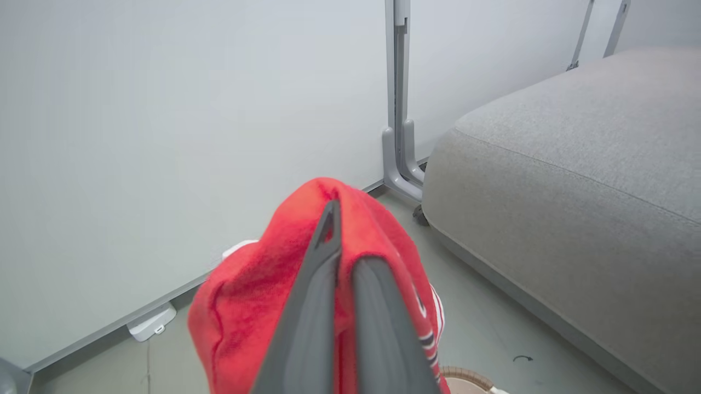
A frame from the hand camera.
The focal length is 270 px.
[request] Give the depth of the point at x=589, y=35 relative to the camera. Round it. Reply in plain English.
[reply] The estimated depth of the point at x=589, y=35 from the camera is 108cm.
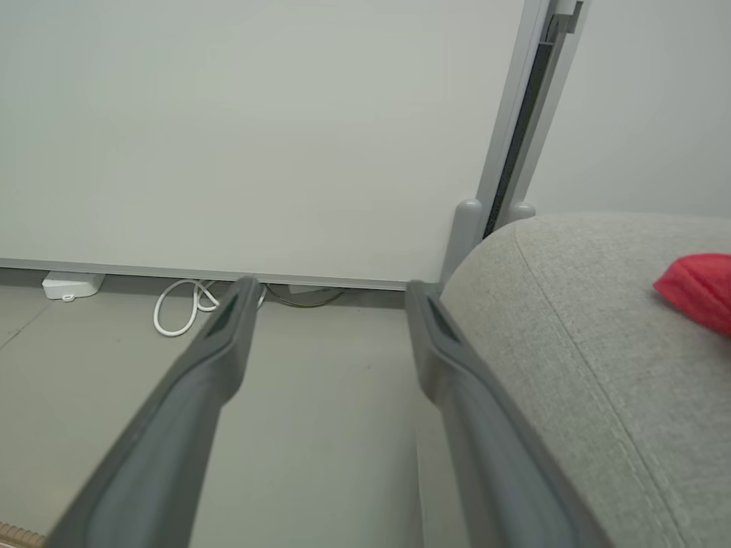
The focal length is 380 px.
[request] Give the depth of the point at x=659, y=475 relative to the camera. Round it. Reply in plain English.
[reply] The estimated depth of the point at x=659, y=475 from the camera is 14cm.
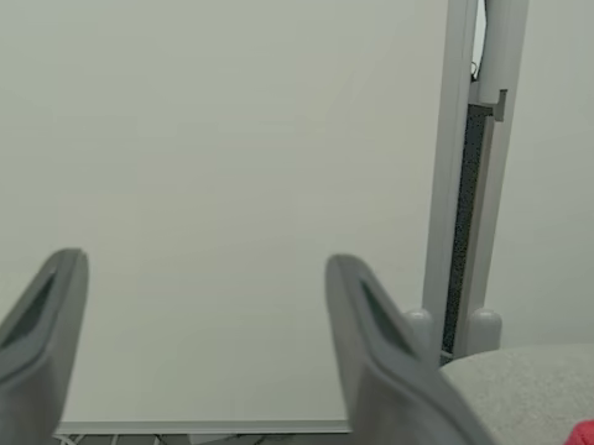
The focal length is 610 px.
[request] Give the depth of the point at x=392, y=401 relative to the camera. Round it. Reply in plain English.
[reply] The estimated depth of the point at x=392, y=401 from the camera is 8cm.
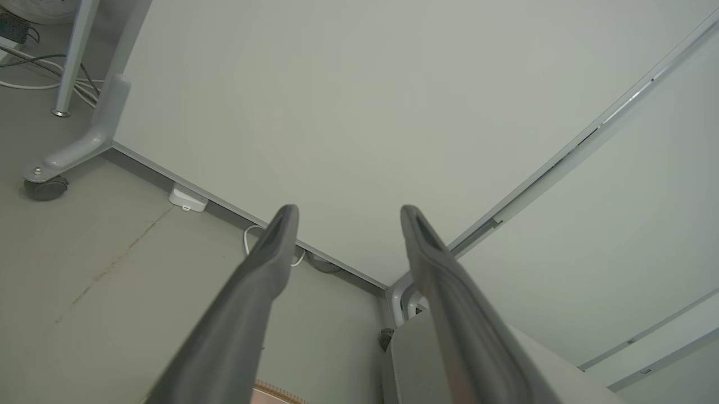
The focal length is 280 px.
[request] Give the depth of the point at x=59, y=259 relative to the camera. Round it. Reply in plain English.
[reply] The estimated depth of the point at x=59, y=259 from the camera is 48cm.
